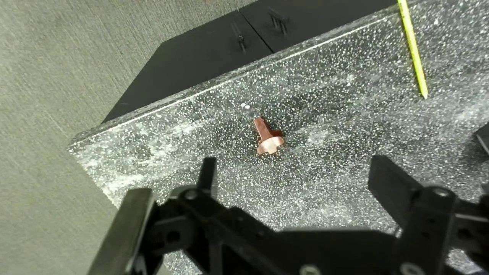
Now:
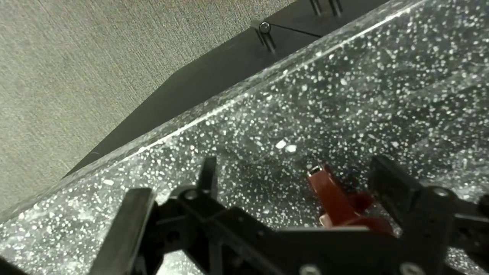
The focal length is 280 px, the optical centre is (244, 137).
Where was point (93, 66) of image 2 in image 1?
[84, 28]
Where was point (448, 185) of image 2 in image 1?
[316, 130]
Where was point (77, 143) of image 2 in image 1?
[63, 97]
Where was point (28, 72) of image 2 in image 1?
[19, 27]
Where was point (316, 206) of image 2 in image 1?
[257, 136]
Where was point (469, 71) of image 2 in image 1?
[323, 80]
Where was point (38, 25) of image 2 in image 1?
out of view
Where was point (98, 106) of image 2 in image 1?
[86, 65]
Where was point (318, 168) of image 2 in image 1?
[259, 117]
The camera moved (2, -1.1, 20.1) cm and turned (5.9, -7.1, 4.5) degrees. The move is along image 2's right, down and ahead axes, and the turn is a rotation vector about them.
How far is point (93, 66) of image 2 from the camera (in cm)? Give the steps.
In image 1: (84, 28)
Lens distortion: small
Without the rotation = (84, 28) rotated by (-5.9, 7.1, -4.5) degrees = (125, 76)
Parallax in x = 125 − 93 = 32 px
Pixels from centre = 125 − 244 = -119 px
Depth = (focal length × move right − pixels from centre × move ahead) / parallax = (280 × 2 − (-119) × 20.1) / 32 = (560 − (-2391.9)) / 32 = 2951.9 / 32 = 92.2 cm
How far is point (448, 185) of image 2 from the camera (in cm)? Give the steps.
In image 1: (316, 130)
Lens distortion: small
Without the rotation = (316, 130) rotated by (-5.9, 7.1, -4.5) degrees = (355, 152)
Parallax in x = 355 − 448 = -93 px
Pixels from centre = 355 − 244 = 111 px
Depth = (focal length × move right − pixels from centre × move ahead) / parallax = (280 × 2 − 111 × 20.1) / (-93) = (560 − 2231.1) / (-93) = -1671.1 / (-93) = 18.0 cm
